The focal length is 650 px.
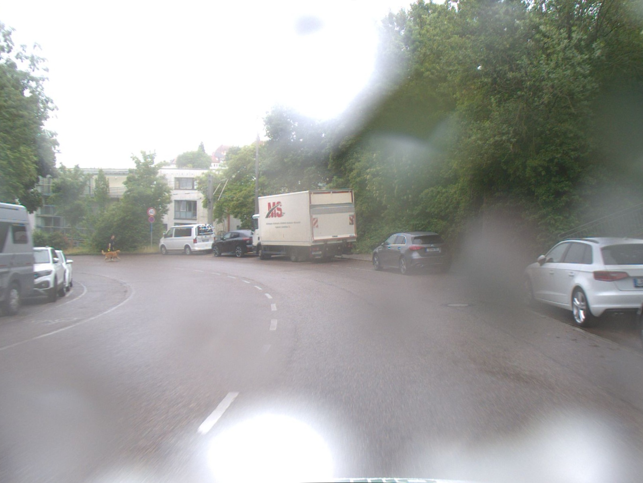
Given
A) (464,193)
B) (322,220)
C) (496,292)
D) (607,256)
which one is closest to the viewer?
(607,256)

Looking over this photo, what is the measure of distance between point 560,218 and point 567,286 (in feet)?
33.3

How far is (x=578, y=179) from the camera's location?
21.0 m

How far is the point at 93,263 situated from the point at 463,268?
2879 centimetres

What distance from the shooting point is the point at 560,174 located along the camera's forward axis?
20.7 m

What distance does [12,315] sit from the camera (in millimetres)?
14845

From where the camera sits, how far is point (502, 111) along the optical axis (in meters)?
20.4

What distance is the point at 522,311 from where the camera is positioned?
1235 centimetres

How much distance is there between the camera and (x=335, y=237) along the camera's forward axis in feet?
104

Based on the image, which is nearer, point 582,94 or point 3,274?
point 3,274

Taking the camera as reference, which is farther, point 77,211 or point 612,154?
point 77,211

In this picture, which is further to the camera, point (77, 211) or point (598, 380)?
point (77, 211)

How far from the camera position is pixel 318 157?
5667cm

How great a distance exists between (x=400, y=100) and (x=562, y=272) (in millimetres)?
29340

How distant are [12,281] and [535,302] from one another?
37.3 ft

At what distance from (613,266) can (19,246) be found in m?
12.7

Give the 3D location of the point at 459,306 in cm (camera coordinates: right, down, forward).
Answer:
(281, 126, 1311)

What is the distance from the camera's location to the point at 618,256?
33.5ft

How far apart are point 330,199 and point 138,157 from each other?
22.4 metres

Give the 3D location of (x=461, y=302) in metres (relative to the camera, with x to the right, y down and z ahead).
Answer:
(3.01, 1.25, 13.85)

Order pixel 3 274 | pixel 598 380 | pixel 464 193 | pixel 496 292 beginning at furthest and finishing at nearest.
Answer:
pixel 464 193
pixel 496 292
pixel 3 274
pixel 598 380

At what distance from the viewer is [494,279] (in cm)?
1917

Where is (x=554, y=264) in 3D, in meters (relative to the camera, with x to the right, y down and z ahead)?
(4.40, 0.42, 12.04)
